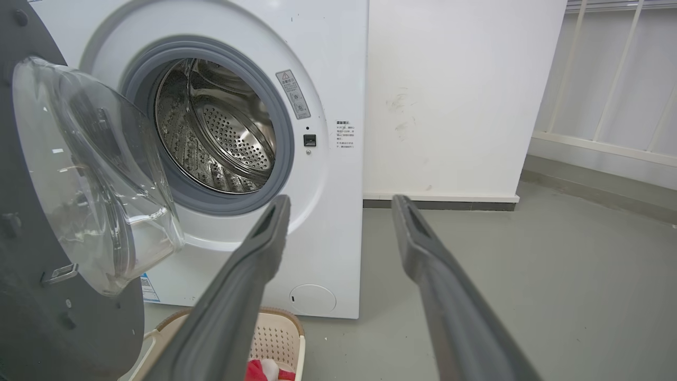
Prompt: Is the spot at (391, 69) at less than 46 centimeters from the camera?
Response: No

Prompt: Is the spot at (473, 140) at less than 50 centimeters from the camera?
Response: No

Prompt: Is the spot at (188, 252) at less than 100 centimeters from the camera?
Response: Yes

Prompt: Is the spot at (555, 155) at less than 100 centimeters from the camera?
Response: No

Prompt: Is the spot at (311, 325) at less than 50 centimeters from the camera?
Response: No

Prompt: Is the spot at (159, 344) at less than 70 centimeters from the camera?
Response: Yes

